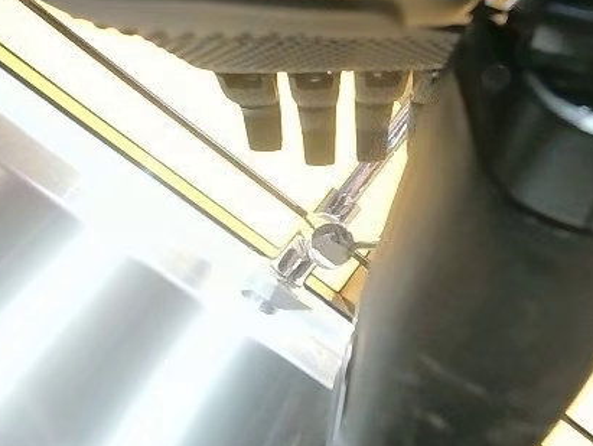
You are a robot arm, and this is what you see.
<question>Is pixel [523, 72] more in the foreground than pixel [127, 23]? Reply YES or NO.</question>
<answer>YES</answer>
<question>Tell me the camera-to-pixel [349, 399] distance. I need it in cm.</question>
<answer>8.7 cm</answer>
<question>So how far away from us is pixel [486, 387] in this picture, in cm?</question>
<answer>6.4 cm</answer>
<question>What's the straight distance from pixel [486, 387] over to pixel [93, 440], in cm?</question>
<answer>36.2 cm</answer>
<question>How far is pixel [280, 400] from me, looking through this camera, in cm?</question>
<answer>37.4 cm</answer>
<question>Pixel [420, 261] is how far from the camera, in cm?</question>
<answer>6.1 cm</answer>
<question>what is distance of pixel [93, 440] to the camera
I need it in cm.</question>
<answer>35.5 cm</answer>
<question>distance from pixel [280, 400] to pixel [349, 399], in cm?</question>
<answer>30.8 cm</answer>
